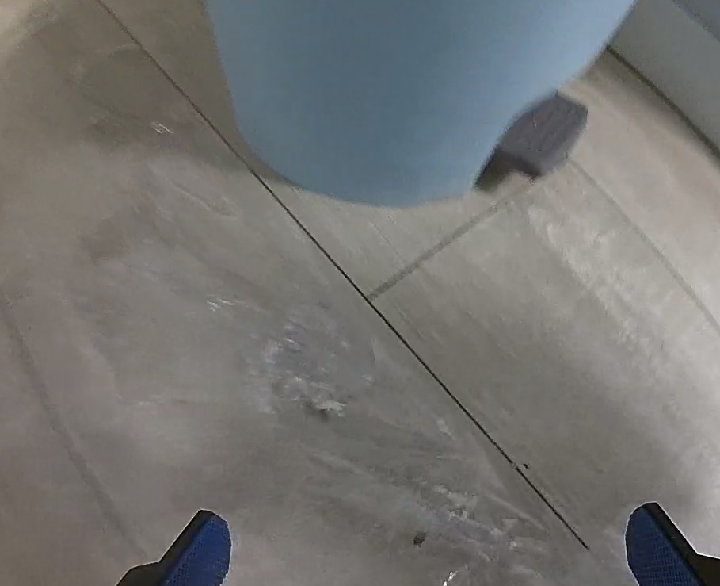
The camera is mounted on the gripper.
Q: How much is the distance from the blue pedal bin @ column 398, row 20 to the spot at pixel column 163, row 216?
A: ~15.4 centimeters
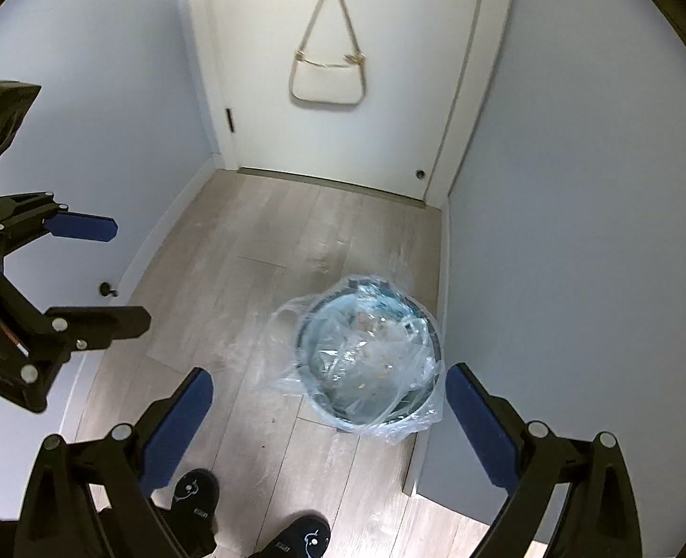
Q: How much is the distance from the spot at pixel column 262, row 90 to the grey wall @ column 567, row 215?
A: ~91.4 centimeters
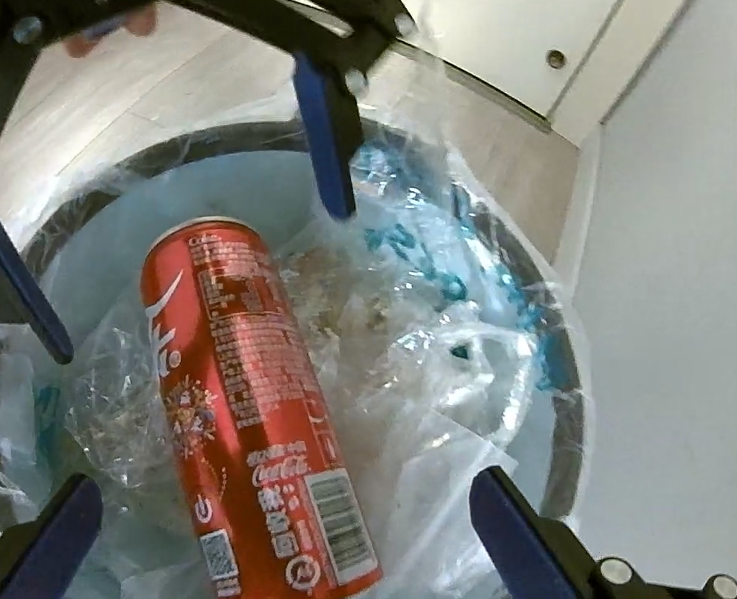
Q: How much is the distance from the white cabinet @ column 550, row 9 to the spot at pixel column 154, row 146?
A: ~70.0 centimeters
